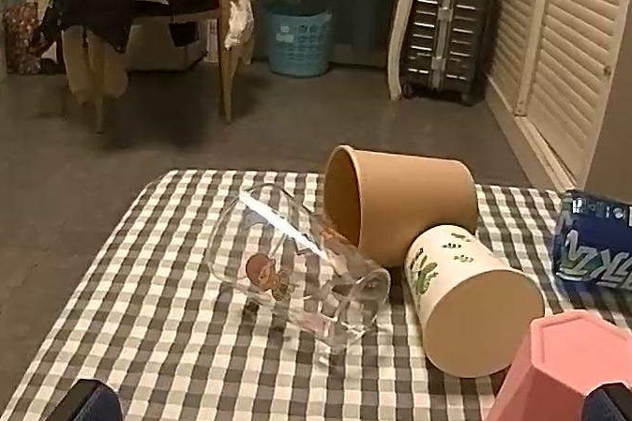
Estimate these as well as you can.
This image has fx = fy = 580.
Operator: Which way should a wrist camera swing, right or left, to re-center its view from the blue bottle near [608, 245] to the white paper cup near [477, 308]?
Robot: left
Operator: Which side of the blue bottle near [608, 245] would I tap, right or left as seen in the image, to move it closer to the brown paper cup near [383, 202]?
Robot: right
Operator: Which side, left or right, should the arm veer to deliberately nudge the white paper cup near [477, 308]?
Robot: right
